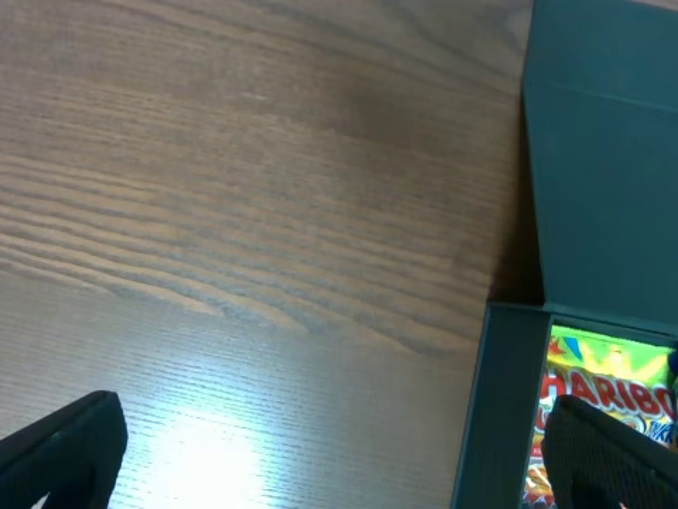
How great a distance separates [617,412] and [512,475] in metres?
0.106

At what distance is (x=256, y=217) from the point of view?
31.9cm

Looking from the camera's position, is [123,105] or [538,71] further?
[538,71]

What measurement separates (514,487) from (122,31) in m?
0.383

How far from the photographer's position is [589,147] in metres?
0.310

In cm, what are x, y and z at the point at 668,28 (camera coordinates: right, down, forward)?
(24.8, -17.0, 34.6)

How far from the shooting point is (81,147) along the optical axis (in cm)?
31.3

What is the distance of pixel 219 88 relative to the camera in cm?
32.1

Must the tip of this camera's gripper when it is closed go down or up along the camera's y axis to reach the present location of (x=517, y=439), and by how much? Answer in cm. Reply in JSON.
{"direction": "down", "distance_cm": 6.9}

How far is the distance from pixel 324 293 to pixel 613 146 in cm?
22.3

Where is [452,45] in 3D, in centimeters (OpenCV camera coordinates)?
(8.3, -15.2, 33.5)

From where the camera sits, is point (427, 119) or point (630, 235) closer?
point (630, 235)

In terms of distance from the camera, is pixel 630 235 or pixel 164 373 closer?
pixel 630 235

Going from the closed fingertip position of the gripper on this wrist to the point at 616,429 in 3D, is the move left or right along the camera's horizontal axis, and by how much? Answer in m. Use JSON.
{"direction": "right", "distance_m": 0.049}

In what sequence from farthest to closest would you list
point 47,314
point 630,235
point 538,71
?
point 538,71
point 47,314
point 630,235

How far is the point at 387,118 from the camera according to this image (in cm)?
32.9

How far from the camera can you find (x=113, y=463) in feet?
0.301

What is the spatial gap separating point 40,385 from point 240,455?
144 millimetres

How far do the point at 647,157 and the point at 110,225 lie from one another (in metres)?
0.370

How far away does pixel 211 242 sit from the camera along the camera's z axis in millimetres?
316

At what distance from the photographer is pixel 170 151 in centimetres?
31.7

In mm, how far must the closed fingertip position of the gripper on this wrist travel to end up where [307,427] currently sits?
237

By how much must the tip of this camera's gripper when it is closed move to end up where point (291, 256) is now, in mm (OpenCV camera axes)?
(-31, -32, 224)

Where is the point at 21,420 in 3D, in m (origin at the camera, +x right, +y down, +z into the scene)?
(-0.214, 0.112, 0.302)

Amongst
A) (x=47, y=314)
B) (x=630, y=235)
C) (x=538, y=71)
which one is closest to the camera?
(x=630, y=235)

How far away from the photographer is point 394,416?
32.0 centimetres

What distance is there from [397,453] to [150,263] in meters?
0.216
